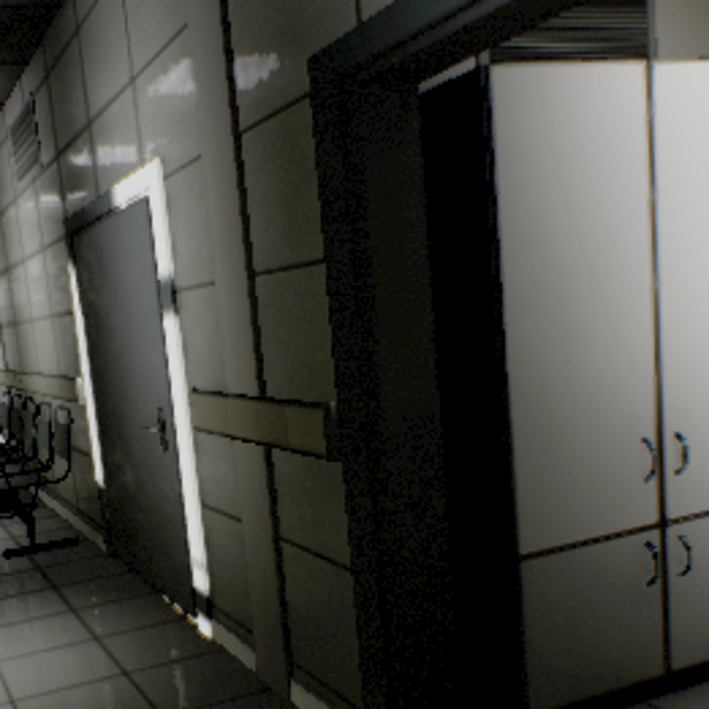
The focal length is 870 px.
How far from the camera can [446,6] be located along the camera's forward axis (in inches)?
83.3

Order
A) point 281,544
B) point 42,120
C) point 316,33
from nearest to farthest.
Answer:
point 316,33, point 281,544, point 42,120

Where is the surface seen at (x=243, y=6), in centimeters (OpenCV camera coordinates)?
(-40, -113, 301)

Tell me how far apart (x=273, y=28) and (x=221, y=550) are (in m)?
2.11

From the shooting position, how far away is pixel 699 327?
3.23 metres

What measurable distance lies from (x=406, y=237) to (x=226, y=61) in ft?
3.41

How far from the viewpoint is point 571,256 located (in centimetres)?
294

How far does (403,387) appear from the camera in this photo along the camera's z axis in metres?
2.59

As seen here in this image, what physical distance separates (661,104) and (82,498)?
452cm

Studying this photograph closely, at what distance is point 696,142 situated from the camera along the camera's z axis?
320cm

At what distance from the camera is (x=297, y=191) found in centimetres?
283

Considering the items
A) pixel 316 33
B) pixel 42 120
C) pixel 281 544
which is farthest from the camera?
pixel 42 120

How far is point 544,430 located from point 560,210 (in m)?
0.67

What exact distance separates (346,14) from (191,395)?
5.78 feet

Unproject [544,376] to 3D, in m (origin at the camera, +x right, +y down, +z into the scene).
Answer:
(0.55, 0.09, 2.89)

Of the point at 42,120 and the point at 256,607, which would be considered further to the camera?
the point at 42,120

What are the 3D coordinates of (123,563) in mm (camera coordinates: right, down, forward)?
(-1470, 1332, 5224)

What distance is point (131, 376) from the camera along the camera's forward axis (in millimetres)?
4506

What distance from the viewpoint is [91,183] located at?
4.83 meters

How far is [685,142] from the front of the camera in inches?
125

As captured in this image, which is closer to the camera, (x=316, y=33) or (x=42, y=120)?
(x=316, y=33)

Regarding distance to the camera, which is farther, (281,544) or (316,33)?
(281,544)

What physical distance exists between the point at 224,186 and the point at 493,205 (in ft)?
3.24
